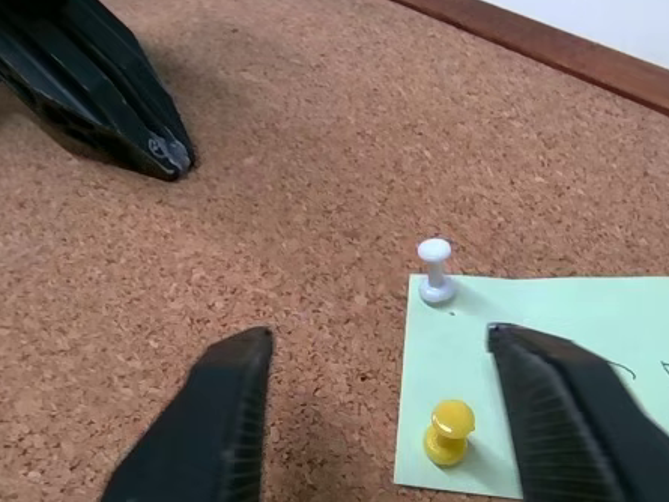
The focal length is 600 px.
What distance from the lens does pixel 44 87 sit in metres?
0.159

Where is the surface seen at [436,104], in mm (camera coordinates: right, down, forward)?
(30, -44, 181)

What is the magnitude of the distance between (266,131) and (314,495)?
0.363 feet

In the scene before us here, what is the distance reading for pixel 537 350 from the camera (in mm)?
94

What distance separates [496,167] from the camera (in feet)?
0.522

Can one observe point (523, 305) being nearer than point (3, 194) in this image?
Yes

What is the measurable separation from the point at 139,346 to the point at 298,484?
4.8 centimetres

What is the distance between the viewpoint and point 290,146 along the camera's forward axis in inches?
6.78

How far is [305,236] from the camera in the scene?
0.480 feet

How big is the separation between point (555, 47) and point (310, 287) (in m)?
0.123

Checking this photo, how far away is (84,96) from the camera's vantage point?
0.161 metres

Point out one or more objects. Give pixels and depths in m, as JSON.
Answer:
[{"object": "white pushpin", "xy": [438, 272], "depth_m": 0.123}, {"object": "yellow pushpin", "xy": [450, 433], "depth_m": 0.093}]

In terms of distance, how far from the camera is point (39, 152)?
0.590ft

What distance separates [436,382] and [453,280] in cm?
2.7

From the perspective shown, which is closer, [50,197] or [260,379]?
[260,379]

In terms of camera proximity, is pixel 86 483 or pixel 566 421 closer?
pixel 566 421

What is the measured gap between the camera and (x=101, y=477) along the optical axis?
107 mm

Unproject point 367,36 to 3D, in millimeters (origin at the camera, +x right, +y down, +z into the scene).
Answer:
(12, -75, 213)
